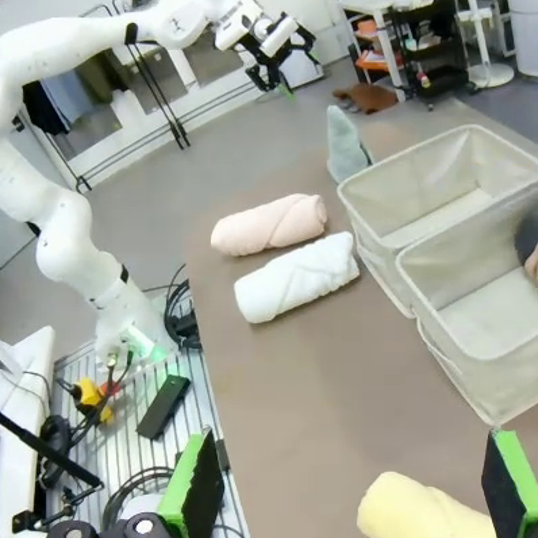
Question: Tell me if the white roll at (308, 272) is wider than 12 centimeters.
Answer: no

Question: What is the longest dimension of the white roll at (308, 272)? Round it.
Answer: ~20 centimeters

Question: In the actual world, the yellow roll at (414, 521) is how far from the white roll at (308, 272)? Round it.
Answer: ~45 centimeters

